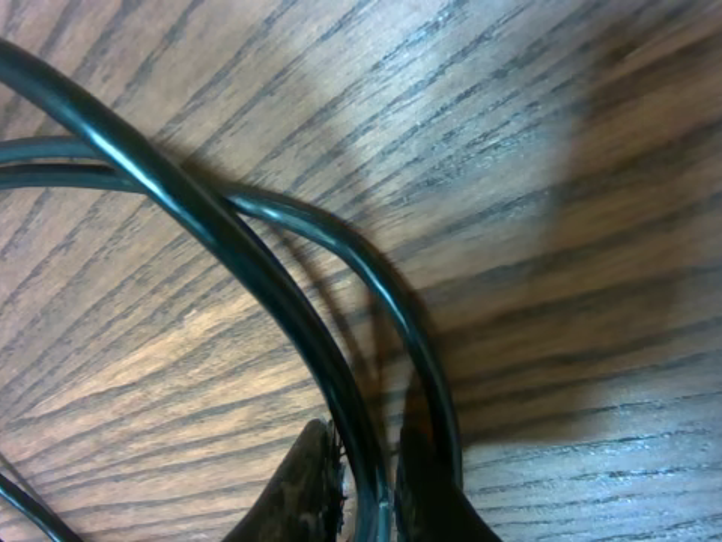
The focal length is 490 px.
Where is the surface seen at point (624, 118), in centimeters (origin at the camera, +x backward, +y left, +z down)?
(-6.5, -3.6, -2.1)

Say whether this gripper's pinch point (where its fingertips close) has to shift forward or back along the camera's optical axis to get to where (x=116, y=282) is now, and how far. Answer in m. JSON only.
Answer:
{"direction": "forward", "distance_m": 0.022}

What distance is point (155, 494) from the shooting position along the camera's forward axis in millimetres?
144

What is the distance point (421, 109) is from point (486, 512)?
0.265ft

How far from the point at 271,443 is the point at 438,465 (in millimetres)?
56

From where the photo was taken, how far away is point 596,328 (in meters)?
0.077

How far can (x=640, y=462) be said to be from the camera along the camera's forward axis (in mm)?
83

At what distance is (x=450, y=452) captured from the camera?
0.093 meters

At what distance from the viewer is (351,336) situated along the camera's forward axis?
3.79 inches

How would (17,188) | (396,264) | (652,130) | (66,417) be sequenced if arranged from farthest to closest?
(66,417) → (17,188) → (396,264) → (652,130)

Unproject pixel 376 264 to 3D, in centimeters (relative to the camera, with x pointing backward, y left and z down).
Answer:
(-8.7, -0.3, -0.1)

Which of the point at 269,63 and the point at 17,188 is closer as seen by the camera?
the point at 269,63

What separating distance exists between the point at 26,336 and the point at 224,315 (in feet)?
0.239

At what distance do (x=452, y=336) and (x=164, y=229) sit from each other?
0.064m

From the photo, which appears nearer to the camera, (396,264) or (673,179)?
(673,179)

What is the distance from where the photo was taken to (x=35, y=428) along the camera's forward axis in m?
0.156

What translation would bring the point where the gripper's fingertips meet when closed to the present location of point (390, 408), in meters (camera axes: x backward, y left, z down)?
(-0.004, -0.003, -0.006)

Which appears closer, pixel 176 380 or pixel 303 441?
pixel 303 441

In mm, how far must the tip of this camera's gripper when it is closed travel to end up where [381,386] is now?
12

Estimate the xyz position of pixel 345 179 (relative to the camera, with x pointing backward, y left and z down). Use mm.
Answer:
(-85, 3, -16)

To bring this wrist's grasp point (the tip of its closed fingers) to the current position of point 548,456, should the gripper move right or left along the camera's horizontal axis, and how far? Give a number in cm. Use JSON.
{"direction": "right", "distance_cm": 3.2}

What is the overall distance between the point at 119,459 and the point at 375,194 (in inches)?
4.62

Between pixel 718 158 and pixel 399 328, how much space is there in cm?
5.4

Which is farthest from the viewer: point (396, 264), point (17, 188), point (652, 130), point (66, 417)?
point (66, 417)

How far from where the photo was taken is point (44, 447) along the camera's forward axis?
0.520 feet

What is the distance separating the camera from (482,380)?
8.9 cm

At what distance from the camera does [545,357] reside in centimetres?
8.3
